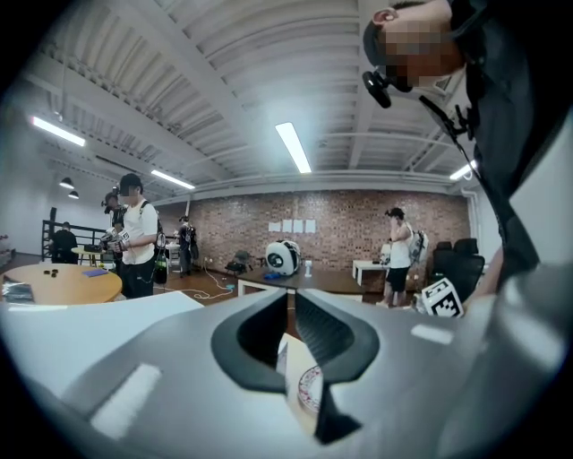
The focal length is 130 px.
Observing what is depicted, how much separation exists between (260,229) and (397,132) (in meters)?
3.43

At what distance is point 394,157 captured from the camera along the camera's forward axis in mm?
2284

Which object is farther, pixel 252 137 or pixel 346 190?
pixel 346 190

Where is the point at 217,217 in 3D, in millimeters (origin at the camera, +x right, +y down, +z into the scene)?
(-2080, -186, 3695)

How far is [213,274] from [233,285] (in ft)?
2.99

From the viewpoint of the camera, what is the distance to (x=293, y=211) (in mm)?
3162

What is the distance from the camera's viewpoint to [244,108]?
5.022ft

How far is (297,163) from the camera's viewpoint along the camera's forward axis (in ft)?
6.61

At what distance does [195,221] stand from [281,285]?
4113 millimetres

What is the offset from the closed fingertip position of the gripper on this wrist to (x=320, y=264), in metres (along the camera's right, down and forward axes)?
(0.708, 0.851, 2.750)

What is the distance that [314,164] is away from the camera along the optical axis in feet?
9.90

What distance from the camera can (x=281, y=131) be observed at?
1338mm

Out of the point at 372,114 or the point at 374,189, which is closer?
the point at 372,114

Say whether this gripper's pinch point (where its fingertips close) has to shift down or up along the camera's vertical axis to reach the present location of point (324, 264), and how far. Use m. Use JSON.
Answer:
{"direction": "down", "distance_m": 0.848}

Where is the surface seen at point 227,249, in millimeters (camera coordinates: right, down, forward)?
(-1630, 700, 3445)

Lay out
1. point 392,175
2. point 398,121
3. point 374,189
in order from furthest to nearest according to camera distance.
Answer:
point 374,189 > point 392,175 > point 398,121

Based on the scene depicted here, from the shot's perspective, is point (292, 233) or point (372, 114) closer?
point (372, 114)

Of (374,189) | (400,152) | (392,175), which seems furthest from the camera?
(374,189)

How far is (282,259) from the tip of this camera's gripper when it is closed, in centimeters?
122.9

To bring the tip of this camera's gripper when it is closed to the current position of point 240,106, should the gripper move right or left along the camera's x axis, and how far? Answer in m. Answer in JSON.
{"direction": "left", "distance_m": 0.660}

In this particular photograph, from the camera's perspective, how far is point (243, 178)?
3.00 m

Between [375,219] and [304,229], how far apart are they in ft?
5.25

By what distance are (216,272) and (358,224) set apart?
3.85 meters

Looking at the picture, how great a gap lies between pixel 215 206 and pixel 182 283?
91.41 inches

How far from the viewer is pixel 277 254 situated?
1295 mm

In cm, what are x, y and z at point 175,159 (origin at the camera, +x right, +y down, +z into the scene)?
(-277.0, -158.2, 255.9)

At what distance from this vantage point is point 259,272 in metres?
1.49
